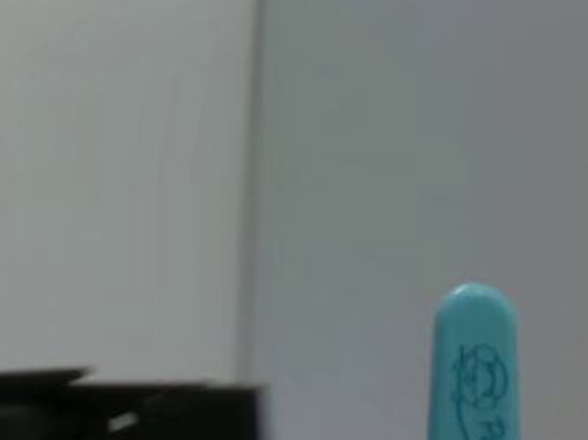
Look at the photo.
(1) Which is more close to camera, point (x=294, y=381) or point (x=506, y=268)?
Solution: Point (x=506, y=268)
(2) Can you tell how far point (x=43, y=96) is from the camera?
Solution: 78.9 centimeters
(3) Depth estimate for point (x=158, y=358), please.
Solution: 83.2 centimeters
(4) In this picture, how far from the camera is point (x=302, y=273)?
Solution: 77.7 centimeters
(5) Tell me: point (x=183, y=96) or point (x=504, y=229), which is nearer the camera?
Solution: Point (x=504, y=229)
(6) How much is the distance from point (x=294, y=381) to point (x=158, y=358)?
Solution: 12.5 centimeters
(7) From point (x=183, y=96), how far is point (x=43, y=96)?
Solution: 12.0 centimeters
(8) Let me check the distance from point (x=506, y=268) to point (x=302, y=273).
Solution: 20.1 centimeters
